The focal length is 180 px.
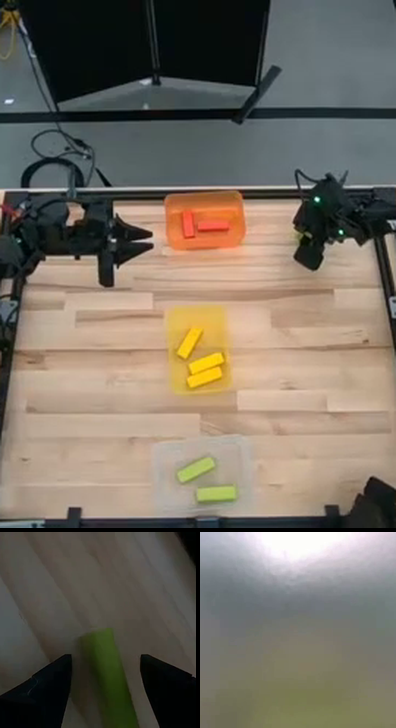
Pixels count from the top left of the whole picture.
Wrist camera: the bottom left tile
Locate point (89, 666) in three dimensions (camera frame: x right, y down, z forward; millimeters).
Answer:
(-6, 24, 118)

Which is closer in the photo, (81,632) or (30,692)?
(30,692)

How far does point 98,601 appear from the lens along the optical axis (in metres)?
0.127

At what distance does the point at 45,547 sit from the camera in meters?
0.121

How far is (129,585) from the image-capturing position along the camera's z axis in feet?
0.445

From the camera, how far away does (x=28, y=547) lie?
0.118m

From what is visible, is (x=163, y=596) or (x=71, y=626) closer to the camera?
(x=71, y=626)

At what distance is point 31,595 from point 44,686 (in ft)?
0.233

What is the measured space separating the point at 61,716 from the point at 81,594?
0.256ft

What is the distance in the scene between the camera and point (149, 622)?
5.36 inches

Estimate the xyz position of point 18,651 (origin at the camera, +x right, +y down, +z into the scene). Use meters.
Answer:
(-0.050, 0.014, 0.109)

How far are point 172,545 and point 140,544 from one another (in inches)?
1.21

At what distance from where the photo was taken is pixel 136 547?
0.141m

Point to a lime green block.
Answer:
(106, 670)

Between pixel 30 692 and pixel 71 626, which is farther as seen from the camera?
pixel 71 626

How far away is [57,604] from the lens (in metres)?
0.119

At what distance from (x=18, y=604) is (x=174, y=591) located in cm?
11.9

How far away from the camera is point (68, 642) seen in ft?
0.388
